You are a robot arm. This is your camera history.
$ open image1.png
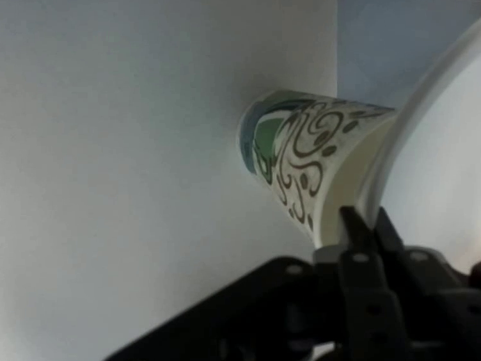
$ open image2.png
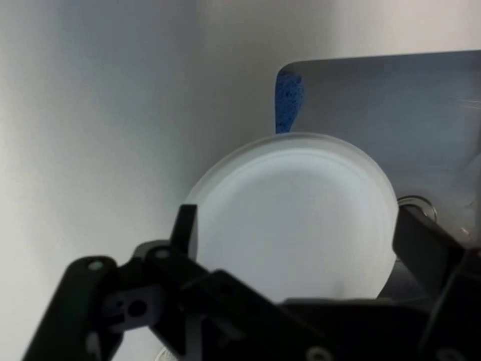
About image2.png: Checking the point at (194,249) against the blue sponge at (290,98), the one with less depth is the point at (194,249).
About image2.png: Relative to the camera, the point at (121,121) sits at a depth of 31.1 cm.
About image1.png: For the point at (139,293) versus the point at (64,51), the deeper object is the point at (139,293).
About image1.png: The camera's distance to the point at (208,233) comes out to 31.6 cm.
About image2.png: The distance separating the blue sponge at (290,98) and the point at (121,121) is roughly 15.1 cm.
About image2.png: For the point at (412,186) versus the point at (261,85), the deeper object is the point at (412,186).
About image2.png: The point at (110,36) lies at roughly 29.0 cm from the camera.
